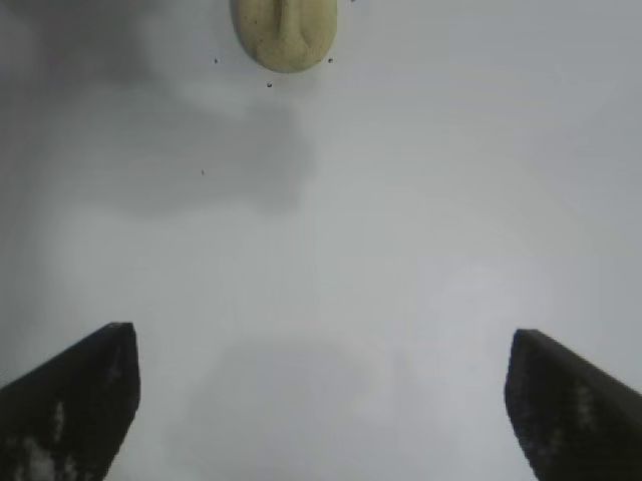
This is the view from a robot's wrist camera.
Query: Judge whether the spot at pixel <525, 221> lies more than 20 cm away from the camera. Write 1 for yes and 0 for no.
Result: 1
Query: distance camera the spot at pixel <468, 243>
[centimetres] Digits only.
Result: 30.2
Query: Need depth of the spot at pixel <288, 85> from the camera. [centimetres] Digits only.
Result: 29.7
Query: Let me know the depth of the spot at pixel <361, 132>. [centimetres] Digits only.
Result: 29.9
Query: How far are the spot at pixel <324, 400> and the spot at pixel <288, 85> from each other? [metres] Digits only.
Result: 0.187
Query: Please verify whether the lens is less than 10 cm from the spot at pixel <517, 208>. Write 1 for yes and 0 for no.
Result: 0
